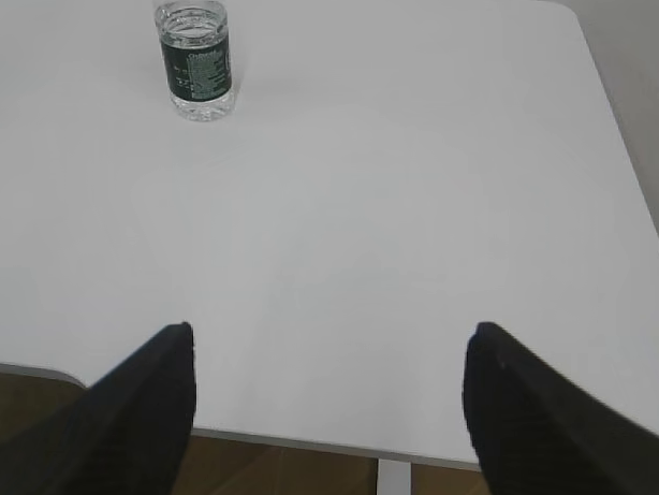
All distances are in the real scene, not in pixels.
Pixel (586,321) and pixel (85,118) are 46.2 cm apart.
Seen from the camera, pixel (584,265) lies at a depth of 42.9 cm.
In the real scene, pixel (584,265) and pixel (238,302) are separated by 27.7 cm, point to point.
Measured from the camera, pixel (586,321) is 39.8 cm away.
